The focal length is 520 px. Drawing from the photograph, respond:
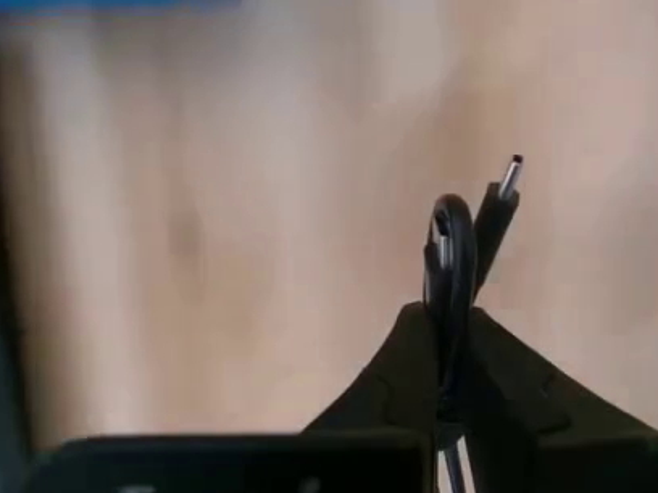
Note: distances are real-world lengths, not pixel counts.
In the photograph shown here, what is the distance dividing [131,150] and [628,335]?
6.83 inches

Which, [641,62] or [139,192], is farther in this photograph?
[139,192]

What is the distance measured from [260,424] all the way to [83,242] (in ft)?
0.30

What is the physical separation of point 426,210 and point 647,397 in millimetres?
92

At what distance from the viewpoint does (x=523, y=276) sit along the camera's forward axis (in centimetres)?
15.7

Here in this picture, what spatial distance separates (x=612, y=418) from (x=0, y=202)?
0.667 feet

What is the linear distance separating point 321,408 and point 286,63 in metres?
0.12

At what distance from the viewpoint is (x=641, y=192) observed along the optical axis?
14.4 cm

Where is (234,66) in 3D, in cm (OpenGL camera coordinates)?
(-2.9, 5.7, -17.1)

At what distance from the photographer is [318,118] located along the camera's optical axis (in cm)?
16.7

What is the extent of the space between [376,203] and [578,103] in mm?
68

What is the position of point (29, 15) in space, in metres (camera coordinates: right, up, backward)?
(-0.098, 0.077, -0.187)

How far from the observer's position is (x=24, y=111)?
0.19m

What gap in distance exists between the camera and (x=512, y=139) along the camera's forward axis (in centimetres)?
15.2

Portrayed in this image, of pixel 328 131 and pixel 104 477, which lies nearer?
pixel 104 477

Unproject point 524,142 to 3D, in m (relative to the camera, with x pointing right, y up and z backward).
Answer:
(0.059, 0.031, -0.151)

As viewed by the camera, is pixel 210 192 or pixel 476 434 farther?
pixel 210 192

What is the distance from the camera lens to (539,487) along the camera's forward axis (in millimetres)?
55

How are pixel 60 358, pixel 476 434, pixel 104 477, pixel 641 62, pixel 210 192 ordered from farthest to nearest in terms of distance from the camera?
pixel 60 358 → pixel 210 192 → pixel 641 62 → pixel 476 434 → pixel 104 477

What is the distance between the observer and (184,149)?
18.1 centimetres

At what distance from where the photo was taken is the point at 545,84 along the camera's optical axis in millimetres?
146

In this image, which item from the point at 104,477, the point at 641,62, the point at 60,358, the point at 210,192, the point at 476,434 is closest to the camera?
the point at 104,477

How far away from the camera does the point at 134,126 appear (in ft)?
0.60
